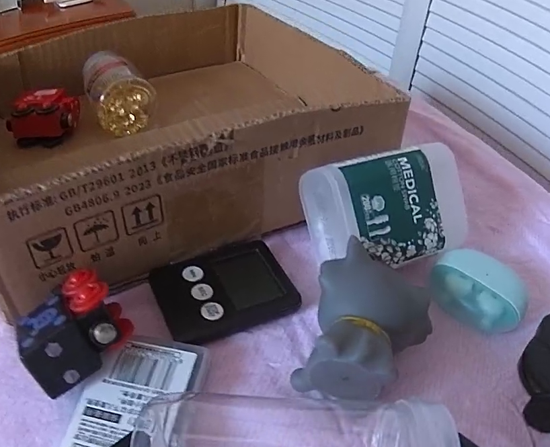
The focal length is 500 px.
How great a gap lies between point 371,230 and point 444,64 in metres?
0.52

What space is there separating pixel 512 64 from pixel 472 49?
0.07 metres

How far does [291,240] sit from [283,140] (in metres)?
0.07

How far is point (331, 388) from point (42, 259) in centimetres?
14.8

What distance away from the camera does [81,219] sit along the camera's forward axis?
8.85 inches

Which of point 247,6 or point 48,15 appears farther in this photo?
point 48,15

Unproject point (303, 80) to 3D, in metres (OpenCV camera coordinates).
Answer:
(0.022, -0.115, 0.393)

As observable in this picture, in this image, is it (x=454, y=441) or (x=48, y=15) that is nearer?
(x=454, y=441)

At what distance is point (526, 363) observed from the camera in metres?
0.20

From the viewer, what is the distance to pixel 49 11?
0.92 m

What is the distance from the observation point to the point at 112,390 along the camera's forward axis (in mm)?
204

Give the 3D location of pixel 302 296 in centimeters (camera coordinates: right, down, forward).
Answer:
(1.5, 3.9, 26.8)

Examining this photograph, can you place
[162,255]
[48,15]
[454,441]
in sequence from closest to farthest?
1. [454,441]
2. [162,255]
3. [48,15]

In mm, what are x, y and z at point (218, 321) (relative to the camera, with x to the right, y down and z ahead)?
(-28, 47, 241)

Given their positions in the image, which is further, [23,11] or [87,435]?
[23,11]

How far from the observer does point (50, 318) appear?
0.20 m

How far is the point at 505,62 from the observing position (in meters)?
0.58

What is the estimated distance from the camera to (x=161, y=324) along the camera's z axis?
24.5 cm

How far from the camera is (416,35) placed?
705mm

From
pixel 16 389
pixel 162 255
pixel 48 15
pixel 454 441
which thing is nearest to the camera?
pixel 454 441

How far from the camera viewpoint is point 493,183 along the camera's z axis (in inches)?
14.57

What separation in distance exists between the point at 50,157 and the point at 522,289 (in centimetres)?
32.5

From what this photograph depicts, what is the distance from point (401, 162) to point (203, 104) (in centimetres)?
20.1
